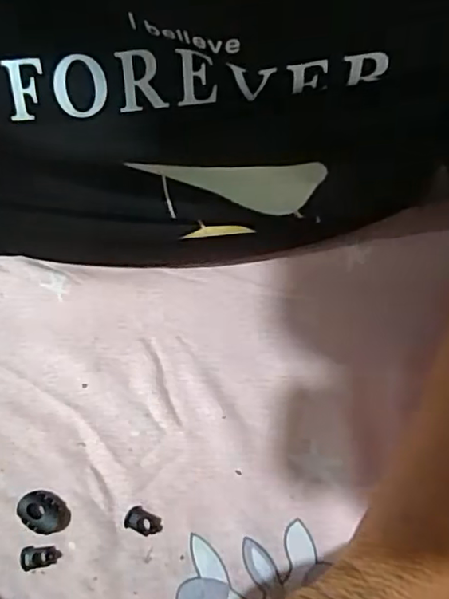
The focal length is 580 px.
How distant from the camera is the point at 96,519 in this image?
267 millimetres

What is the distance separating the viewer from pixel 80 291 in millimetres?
295

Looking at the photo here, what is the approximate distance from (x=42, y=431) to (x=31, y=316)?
0.059 metres

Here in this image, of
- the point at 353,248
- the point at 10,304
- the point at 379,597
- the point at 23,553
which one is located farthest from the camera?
the point at 353,248

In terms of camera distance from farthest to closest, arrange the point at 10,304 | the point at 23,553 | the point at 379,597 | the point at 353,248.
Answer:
the point at 353,248 > the point at 10,304 > the point at 23,553 > the point at 379,597

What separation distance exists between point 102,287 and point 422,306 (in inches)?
6.29

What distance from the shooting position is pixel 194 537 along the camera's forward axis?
0.271m

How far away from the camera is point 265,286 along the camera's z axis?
1.031ft

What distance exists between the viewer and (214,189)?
24.8 cm

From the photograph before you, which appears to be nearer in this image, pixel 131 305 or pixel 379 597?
pixel 379 597

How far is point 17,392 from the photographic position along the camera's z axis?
10.91 inches

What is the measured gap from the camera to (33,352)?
0.284 metres

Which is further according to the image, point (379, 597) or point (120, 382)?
point (120, 382)

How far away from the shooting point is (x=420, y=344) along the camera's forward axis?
296mm

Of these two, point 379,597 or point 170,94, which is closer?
point 379,597

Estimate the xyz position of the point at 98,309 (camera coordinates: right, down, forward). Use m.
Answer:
(-0.065, 0.006, 0.295)

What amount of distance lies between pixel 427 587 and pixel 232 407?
12.8 centimetres

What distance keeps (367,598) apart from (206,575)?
10.7 centimetres

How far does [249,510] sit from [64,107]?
197 millimetres

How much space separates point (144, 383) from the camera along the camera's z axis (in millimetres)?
289

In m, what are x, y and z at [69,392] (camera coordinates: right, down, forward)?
(-0.078, 0.047, 0.282)

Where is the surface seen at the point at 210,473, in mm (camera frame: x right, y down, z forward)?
(-7, 86, 281)

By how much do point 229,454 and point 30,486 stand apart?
0.324 ft
